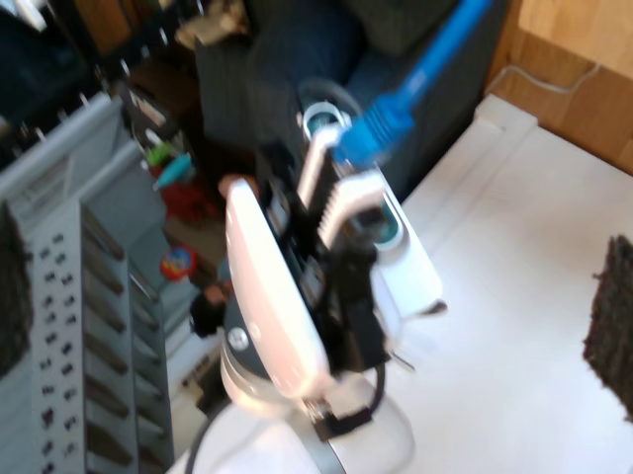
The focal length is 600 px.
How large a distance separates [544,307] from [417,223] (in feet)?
1.519

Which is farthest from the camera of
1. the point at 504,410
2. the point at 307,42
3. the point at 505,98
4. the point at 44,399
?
the point at 44,399

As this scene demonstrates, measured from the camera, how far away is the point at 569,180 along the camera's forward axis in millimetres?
1928

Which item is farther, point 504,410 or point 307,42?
point 504,410

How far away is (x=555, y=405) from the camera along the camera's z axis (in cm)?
150.1

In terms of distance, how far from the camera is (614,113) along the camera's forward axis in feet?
6.061

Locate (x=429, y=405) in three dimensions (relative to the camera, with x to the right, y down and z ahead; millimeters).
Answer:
(272, 438, 1553)

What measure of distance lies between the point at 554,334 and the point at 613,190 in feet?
1.832

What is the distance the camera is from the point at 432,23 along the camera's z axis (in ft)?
4.001

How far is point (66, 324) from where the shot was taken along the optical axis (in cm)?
414.8

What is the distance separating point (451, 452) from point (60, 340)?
334.2 cm

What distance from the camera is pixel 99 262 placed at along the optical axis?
180.15 inches

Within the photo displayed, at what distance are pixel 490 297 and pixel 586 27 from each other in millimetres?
1111

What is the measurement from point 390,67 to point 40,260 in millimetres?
3912

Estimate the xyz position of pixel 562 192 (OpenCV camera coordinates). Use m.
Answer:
(0.749, -0.135, 1.905)

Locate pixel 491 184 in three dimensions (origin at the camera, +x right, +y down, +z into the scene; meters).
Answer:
(0.545, -0.166, 1.970)

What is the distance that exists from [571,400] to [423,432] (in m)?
0.371

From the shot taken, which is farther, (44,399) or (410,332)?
(44,399)

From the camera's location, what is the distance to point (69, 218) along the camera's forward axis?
4.400 metres

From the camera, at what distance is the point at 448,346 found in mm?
1644

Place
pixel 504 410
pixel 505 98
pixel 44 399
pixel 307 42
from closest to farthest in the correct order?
pixel 307 42, pixel 504 410, pixel 505 98, pixel 44 399

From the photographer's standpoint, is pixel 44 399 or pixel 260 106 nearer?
pixel 260 106

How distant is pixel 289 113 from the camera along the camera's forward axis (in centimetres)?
107.5
